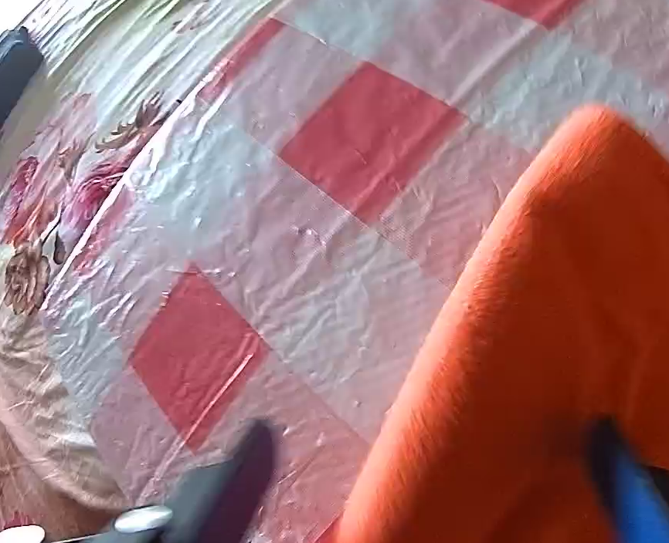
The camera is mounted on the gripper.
Input: Does the gap between the lens and pixel (x=439, y=180) exceed 30 cm? True or false?
Output: false
Input: Am I right that pixel (x=407, y=335) is closer to the camera than pixel (x=108, y=429), or not? True or false?
Output: true
Input: I need the actual distance from pixel (x=222, y=7) to pixel (x=377, y=204), not the on-screen one. Answer in a sentence.
Output: The Euclidean distance from pixel (x=222, y=7) to pixel (x=377, y=204) measures 38.8 cm.
Input: Is distance camera to pixel (x=48, y=175) smaller than 20 cm? True or false?
Output: false
